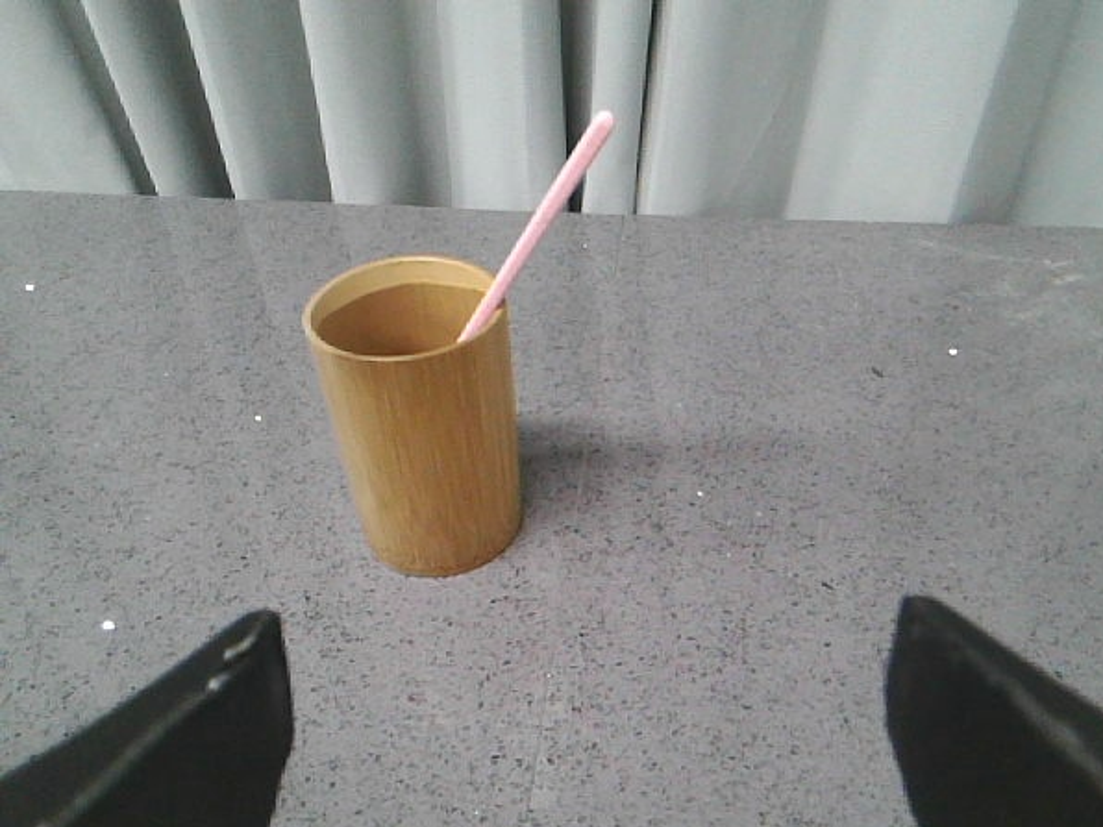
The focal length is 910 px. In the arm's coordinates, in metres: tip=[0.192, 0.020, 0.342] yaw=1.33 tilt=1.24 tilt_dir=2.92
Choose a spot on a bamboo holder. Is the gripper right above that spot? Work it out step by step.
Bamboo holder: at (422, 415)
Where the gripper would land: below the picture
Error right in the picture ≈ -0.078 m
Error up in the picture ≈ 0.212 m
Picture right, in the arm's axes = (cos(yaw), sin(yaw)) = (cos(1.33), sin(1.33)) = (0.238, 0.971)
Picture up, in the arm's axes = (-sin(yaw), cos(yaw)) = (-0.971, 0.238)
Move = error right × picture right + error up × picture up = -0.078 × (0.238, 0.971) + 0.212 × (-0.971, 0.238) = (-0.224, -0.025) m
New position = tip + move = (0.192, 0.020) + (-0.224, -0.025) = (-0.032, -0.005) m
Distance to move = √((-0.224)² + (-0.025)²) = 0.225 m
Lined up (within 0.02 m)? 0.225 ≥ 0.02, so no
